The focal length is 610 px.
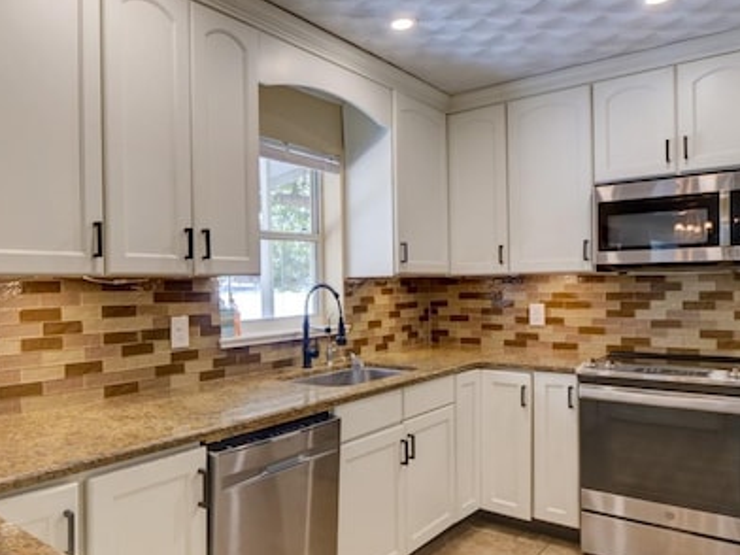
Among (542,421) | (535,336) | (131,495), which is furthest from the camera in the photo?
(535,336)

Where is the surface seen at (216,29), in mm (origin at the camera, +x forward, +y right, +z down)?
(2183, -565, -903)

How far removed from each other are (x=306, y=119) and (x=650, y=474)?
231 centimetres

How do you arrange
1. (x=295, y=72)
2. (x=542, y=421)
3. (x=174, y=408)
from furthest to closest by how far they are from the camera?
1. (x=542, y=421)
2. (x=295, y=72)
3. (x=174, y=408)

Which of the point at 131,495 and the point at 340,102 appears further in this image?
the point at 340,102

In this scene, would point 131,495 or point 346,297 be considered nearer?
point 131,495

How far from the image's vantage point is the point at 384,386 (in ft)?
8.13

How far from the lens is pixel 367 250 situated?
3261 mm

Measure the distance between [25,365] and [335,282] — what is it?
68.5 inches

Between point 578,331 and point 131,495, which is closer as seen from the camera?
point 131,495

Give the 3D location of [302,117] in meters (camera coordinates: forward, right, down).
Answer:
(3.06, -0.35, -0.80)

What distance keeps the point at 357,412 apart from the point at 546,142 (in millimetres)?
1928

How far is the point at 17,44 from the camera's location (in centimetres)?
159

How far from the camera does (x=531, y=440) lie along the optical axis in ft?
10.3

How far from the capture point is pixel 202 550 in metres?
1.71

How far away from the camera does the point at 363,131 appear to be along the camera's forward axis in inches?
129

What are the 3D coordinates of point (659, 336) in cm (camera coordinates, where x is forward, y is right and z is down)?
(336, 151, 32)

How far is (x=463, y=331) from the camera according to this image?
3.95m

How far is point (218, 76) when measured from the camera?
7.17ft

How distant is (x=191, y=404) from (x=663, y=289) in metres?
2.54

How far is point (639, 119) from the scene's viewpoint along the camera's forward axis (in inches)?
124

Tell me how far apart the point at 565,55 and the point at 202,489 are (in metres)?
2.64

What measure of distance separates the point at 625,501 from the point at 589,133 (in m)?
1.81
